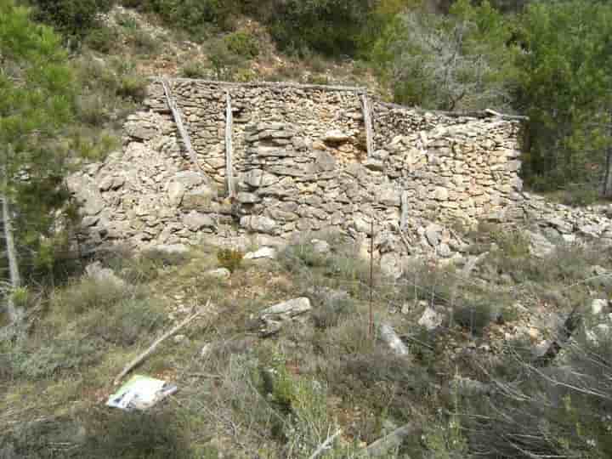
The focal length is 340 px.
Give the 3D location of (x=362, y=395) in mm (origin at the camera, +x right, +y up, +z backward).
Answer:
(491, -1443, -2957)

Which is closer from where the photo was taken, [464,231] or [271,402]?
[271,402]

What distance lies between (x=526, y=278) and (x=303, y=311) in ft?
12.6

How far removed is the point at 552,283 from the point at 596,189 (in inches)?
296

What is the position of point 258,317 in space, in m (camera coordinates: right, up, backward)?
(-0.54, -1.01, -3.90)

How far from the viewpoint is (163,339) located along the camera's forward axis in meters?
3.63

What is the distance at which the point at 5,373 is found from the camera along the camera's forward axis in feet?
10.3

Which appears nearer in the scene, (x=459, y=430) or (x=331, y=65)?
(x=459, y=430)

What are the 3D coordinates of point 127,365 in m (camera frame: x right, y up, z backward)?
(-1.70, -1.30, -3.26)

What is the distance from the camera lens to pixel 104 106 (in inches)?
285

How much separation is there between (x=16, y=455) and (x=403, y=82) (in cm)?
1202

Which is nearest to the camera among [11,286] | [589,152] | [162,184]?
[11,286]

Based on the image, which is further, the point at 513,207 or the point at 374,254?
the point at 513,207

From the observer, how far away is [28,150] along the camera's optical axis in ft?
11.8

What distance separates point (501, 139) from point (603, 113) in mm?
5468

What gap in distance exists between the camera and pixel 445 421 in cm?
257

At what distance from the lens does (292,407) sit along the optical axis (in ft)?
8.02

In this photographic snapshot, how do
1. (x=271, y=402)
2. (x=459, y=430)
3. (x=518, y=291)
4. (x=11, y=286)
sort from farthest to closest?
(x=518, y=291)
(x=11, y=286)
(x=271, y=402)
(x=459, y=430)

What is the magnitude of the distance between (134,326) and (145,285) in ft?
3.39

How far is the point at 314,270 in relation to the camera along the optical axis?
498 centimetres

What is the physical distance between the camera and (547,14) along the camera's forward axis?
36.7 ft

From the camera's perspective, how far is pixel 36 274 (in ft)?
14.8

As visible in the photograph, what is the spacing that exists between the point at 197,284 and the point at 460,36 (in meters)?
10.9
